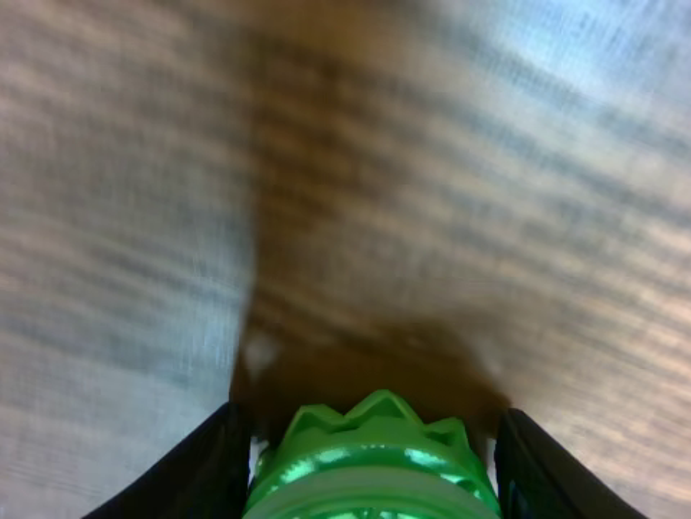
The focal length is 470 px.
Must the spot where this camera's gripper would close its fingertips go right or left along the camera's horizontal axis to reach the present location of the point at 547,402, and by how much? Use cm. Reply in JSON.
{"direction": "right", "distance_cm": 3.5}

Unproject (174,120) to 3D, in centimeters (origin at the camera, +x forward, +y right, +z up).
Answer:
(7.5, -2.7, 2.2)

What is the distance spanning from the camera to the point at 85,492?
0.356ft

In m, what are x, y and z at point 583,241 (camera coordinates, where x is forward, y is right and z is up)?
(0.078, 0.042, 0.003)

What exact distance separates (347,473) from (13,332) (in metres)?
0.069

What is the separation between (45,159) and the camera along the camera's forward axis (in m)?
0.079

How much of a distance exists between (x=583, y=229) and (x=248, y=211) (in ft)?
0.188

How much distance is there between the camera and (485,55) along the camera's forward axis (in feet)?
0.225

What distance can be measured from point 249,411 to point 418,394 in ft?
0.113

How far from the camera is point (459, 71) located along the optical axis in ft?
0.228

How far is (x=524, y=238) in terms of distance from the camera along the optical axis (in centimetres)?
7.9

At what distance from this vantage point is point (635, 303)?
0.271 feet

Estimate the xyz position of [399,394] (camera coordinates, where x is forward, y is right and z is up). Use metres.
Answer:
(0.093, 0.011, -0.027)

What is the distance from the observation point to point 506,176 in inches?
2.96

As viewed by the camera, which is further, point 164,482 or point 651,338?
point 651,338

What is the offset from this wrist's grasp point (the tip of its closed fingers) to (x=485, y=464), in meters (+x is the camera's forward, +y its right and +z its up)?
(0.004, 0.025, -0.011)

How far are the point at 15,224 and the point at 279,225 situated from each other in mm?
46

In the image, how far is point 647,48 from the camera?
6.6cm

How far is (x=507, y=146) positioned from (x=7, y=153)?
8.1 centimetres

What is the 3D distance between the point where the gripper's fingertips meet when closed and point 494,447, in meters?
0.027

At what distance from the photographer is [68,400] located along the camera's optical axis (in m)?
0.098
